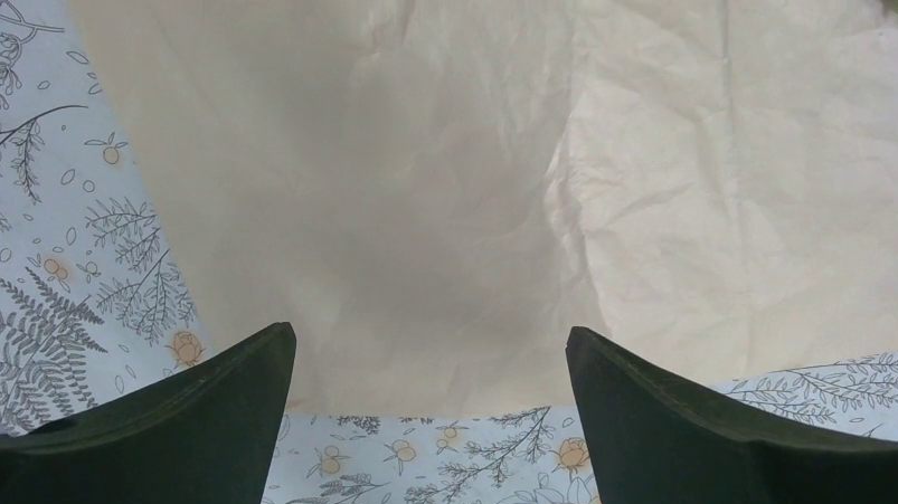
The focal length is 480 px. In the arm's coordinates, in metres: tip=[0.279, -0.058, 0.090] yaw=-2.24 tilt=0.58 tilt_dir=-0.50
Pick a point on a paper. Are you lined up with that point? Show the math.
Paper: pixel (455, 178)
Going straight down, the gripper lands at: (454, 260)
Error right in the picture ≈ 0.000 m
Error up in the picture ≈ 0.038 m
Picture right, in the arm's axes = (cos(yaw), sin(yaw)) = (cos(-2.24), sin(-2.24)) = (-0.620, -0.784)
Picture up, in the arm's axes = (-sin(yaw), cos(yaw)) = (0.784, -0.620)
Move = error right × picture right + error up × picture up = 0.000 × (-0.620, -0.784) + 0.038 × (0.784, -0.620) = (0.030, -0.024) m
Target = tip + move = (0.279, -0.058) + (0.030, -0.024) = (0.309, -0.082) m
Distance to move = √(0.030² + (-0.024)²) = 0.038 m
Lined up (within 0.02 m)? 0.038 ≥ 0.02, so no
